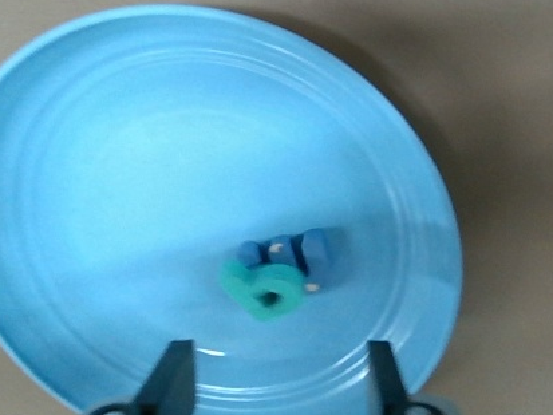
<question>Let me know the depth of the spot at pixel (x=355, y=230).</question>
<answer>19.6 centimeters.</answer>
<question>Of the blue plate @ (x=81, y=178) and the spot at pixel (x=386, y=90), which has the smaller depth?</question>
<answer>The spot at pixel (x=386, y=90).</answer>
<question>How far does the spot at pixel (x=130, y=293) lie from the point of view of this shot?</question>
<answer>22.9 centimeters.</answer>
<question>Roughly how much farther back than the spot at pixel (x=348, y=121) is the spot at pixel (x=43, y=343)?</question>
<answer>6.3 centimeters.</answer>
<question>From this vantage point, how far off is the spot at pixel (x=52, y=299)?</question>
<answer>23.2 centimeters.</answer>
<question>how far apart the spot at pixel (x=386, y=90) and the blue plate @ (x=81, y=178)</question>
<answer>12.3 centimeters.</answer>
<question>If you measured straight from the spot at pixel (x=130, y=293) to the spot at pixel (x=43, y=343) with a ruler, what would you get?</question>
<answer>4.7 centimeters.</answer>
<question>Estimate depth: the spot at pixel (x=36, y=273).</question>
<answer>22.7 centimeters.</answer>
